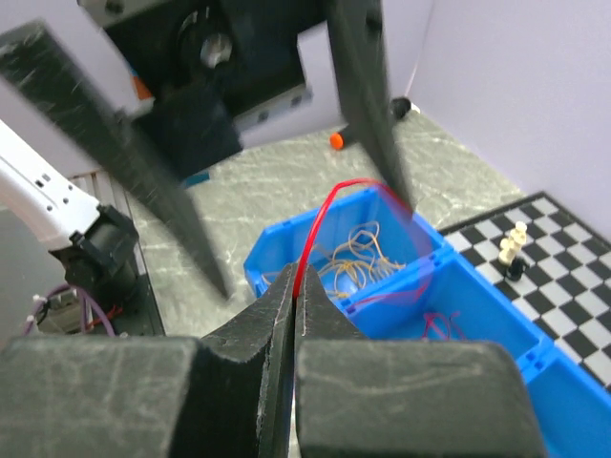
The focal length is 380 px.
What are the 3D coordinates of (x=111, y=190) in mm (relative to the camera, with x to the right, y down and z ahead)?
(-375, -69, 693)

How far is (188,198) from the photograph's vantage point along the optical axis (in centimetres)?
16.6

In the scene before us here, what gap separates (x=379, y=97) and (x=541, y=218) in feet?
2.12

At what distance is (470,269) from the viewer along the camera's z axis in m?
0.47

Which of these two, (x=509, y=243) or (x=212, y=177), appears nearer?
(x=509, y=243)

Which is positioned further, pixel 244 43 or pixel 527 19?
pixel 527 19

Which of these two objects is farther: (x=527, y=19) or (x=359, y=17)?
(x=527, y=19)

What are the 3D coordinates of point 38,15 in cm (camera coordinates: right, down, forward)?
(-38.8, -29.9, 52.6)

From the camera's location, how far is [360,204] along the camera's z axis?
564 mm

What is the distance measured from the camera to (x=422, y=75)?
0.92 metres

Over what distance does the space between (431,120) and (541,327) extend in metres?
0.56

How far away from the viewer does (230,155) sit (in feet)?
0.69

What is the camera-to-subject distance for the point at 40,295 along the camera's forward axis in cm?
53.4

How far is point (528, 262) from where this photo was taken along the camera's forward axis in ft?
1.97

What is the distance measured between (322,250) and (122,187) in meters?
0.45

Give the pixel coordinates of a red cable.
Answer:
[315,223]

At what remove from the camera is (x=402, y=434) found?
1.13 inches

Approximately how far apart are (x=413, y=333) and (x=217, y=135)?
0.43 meters
